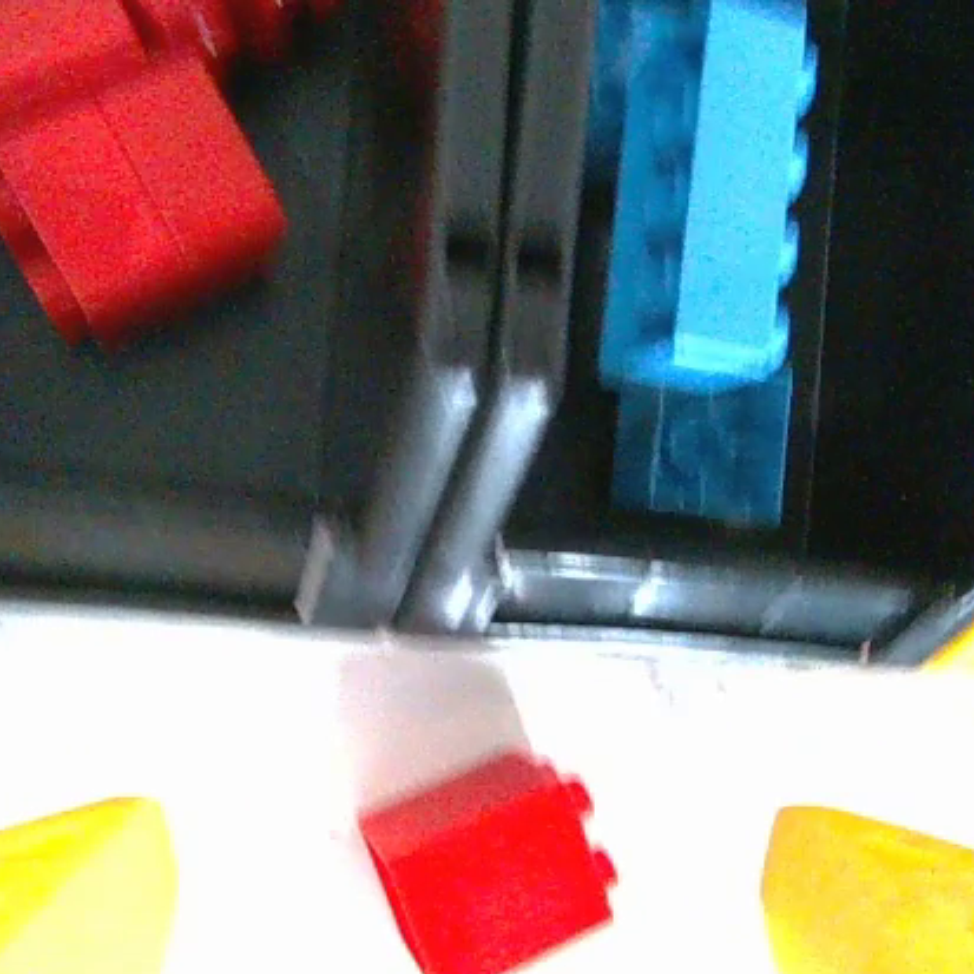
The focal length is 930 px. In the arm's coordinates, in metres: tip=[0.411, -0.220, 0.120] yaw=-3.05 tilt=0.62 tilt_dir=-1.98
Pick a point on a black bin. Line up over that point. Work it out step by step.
Black bin: at (17, 496)
Going straight down, the gripper lands at: (308, 707)
Gap right in the image ≈ -0.052 m
Gap up in the image ≈ 0.040 m
Image right, in the arm's axes = (cos(yaw), sin(yaw)) = (cos(-3.05), sin(-3.05)) = (-0.996, -0.091)
Image up, in the arm's axes = (-sin(yaw), cos(yaw)) = (0.091, -0.996)
Move = gap right × image right + gap up × image up = -0.052 × (-0.996, -0.091) + 0.040 × (0.091, -0.996) = (0.055, -0.035) m
Goal = tip + move = (0.411, -0.220) + (0.055, -0.035) = (0.466, -0.255) m
Length of the move = √(0.055² + (-0.035)²) = 0.065 m
Lined up before the move (within 0.02 m)? 0.065 ≥ 0.02, so no
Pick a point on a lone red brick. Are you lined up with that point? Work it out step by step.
Lone red brick: at (487, 876)
Going straight down, the gripper lands at: (308, 707)
Gap right in the image ≈ 0.029 m
Gap up in the image ≈ -0.029 m
Image right, in the arm's axes = (cos(yaw), sin(yaw)) = (cos(-3.05), sin(-3.05)) = (-0.996, -0.091)
Image up, in the arm's axes = (-sin(yaw), cos(yaw)) = (0.091, -0.996)
Move = gap right × image right + gap up × image up = 0.029 × (-0.996, -0.091) + (-0.029) × (0.091, -0.996) = (-0.032, 0.026) m
Goal = tip + move = (0.411, -0.220) + (-0.032, 0.026) = (0.379, -0.194) m
Length of the move = √((-0.032)² + 0.026²) = 0.041 m
Lined up (within 0.02 m)? 0.041 ≥ 0.02, so no
